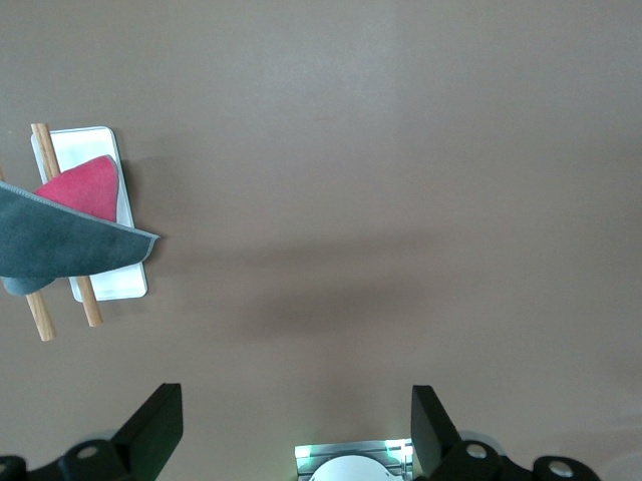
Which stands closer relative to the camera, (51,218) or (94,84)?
(51,218)

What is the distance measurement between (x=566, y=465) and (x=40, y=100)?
64.0cm

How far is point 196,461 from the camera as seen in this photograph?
25.63 inches

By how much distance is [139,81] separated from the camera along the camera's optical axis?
19.60 inches

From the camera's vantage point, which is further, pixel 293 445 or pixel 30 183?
pixel 293 445

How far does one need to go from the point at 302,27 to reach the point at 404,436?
63.3 centimetres

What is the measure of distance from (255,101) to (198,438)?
538 millimetres

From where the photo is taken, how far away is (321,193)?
1.763ft

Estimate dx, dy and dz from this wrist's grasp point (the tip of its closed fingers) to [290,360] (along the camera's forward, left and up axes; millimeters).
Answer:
(439, 42, -117)

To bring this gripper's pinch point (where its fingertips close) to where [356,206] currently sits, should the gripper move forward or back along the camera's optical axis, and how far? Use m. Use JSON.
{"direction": "forward", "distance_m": 0.378}

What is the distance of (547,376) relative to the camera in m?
0.615

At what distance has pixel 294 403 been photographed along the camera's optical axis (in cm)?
62.3

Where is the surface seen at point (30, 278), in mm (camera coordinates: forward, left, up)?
(416, 317, -36)

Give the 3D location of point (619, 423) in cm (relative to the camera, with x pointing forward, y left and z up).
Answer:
(64.0, -48.9, -29.6)

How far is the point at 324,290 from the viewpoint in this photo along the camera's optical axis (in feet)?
1.881

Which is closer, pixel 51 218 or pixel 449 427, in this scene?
pixel 449 427

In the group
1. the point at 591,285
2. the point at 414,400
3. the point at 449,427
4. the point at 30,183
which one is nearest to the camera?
the point at 449,427

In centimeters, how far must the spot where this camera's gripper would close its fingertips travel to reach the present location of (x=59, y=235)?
38.1

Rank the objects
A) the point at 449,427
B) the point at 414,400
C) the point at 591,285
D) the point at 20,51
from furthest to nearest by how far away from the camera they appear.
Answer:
1. the point at 591,285
2. the point at 20,51
3. the point at 414,400
4. the point at 449,427

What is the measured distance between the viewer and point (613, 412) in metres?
0.634

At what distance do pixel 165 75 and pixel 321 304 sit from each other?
37.5 cm

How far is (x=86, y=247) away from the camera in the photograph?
1.460ft

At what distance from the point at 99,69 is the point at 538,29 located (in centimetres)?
56.0

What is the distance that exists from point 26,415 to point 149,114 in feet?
1.721

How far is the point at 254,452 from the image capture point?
25.49 inches

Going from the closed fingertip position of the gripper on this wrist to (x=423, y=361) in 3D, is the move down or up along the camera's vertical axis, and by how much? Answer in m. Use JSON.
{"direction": "down", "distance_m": 0.120}

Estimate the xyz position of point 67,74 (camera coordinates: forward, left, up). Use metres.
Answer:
(0.495, 0.330, 0.219)
